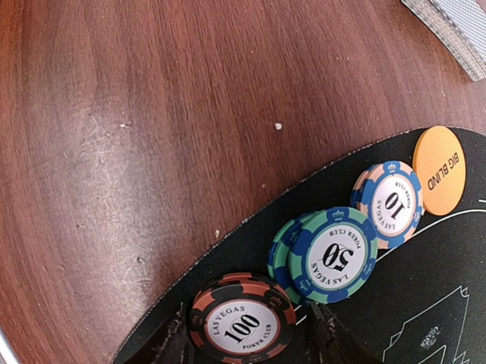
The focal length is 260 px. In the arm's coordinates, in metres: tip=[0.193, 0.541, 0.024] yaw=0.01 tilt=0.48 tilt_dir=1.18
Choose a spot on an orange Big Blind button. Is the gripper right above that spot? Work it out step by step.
Orange Big Blind button: at (439, 161)
Going straight down, the gripper lands at: (250, 317)
Offset right in the image ≈ 0.103 m
Offset up in the image ≈ 0.063 m
Image right, in the arm's axes = (cos(yaw), sin(yaw)) = (cos(0.01), sin(0.01)) = (1.000, 0.010)
Image up, in the arm's axes = (-sin(yaw), cos(yaw)) = (-0.010, 1.000)
Move = offset right · image right + offset up · image up = 0.103 · (1.000, 0.010) + 0.063 · (-0.010, 1.000) = (0.102, 0.064) m
Target = tip + move = (0.193, 0.541) + (0.102, 0.064) = (0.295, 0.605) m
Distance to move = √(0.102² + 0.064²) = 0.120 m
Lined up (within 0.02 m)? 0.120 ≥ 0.02, so no
